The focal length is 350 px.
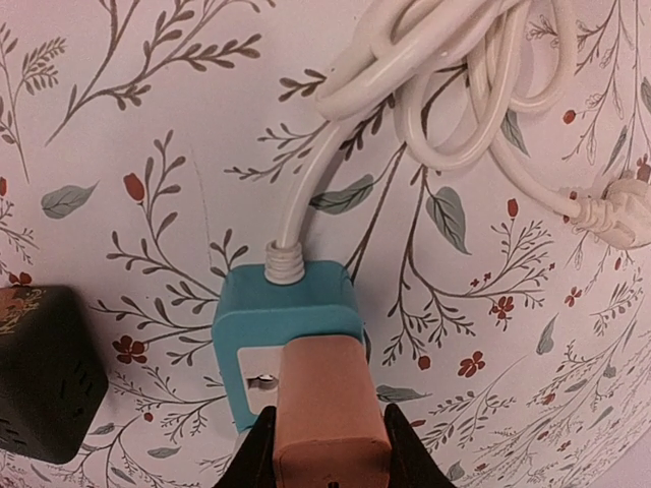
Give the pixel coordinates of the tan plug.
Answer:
[326, 418]

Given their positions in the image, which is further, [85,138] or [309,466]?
[85,138]

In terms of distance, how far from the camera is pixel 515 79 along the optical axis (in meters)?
0.104

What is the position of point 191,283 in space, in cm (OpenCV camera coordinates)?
(-5.3, 1.6, 12.8)

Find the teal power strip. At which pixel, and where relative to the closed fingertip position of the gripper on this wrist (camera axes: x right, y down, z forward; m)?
(290, 314), offset (-0.012, -0.031, 0.010)

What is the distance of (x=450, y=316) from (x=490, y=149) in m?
0.075

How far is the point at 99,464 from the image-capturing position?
0.568ft

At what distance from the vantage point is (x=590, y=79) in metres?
0.112

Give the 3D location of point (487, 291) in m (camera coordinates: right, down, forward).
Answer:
(0.073, 0.022, 0.145)

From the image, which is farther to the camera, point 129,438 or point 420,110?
point 129,438

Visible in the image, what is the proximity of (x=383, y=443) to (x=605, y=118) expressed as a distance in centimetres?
16.5

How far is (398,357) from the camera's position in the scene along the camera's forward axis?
153 mm

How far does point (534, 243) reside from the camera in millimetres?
139

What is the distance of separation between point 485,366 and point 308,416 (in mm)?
131

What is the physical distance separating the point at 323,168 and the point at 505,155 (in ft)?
0.234

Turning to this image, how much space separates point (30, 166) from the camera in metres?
0.102

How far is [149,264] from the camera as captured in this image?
12.4 cm

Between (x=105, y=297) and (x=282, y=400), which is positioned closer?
(x=282, y=400)

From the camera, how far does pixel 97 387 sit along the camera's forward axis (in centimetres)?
12.5
